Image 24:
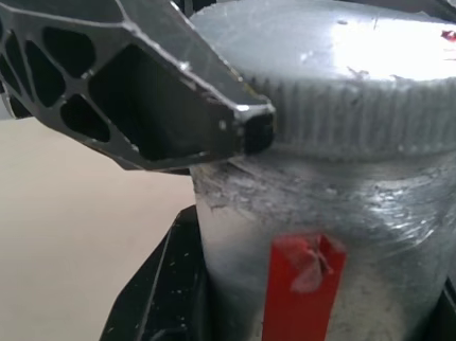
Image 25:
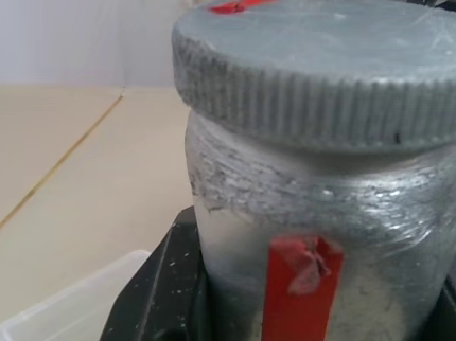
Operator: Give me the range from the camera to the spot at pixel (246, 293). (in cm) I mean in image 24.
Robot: 6.1 centimetres.
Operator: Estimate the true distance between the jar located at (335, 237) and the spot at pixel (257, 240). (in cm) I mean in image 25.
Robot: 1.1 centimetres.
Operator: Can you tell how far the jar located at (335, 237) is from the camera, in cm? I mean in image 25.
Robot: 5.4 centimetres.
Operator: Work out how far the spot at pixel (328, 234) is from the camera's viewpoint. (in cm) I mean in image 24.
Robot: 5.3 centimetres.
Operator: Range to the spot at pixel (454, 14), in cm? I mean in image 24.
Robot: 6.6 centimetres.
